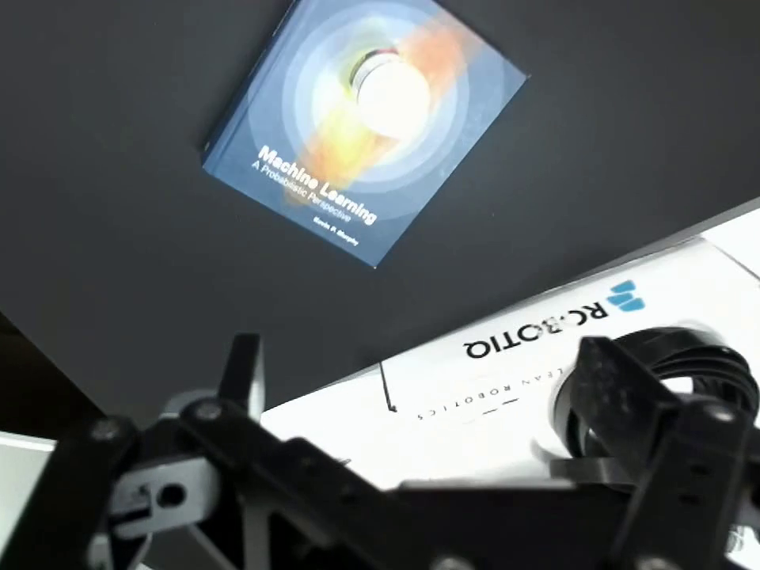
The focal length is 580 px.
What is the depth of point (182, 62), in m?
0.542
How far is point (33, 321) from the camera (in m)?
0.688
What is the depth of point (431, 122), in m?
0.543
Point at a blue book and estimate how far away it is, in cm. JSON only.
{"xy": [378, 89], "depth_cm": 44.3}
